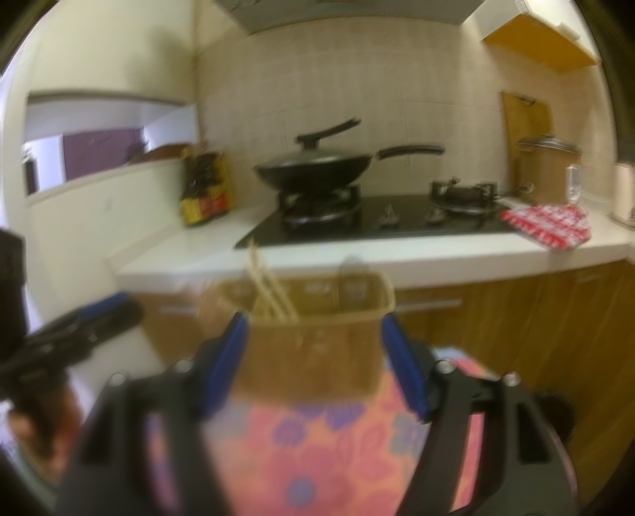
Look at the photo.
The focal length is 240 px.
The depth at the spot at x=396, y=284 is 364mm.
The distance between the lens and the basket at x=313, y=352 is 217mm.
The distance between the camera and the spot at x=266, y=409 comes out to 257mm.
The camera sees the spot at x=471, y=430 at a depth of 181mm.
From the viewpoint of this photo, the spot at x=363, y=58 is 673mm away.
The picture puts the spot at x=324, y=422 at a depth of 236mm.
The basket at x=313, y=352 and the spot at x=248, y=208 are 820mm apart.
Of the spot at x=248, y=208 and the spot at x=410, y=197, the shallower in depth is the spot at x=410, y=197.
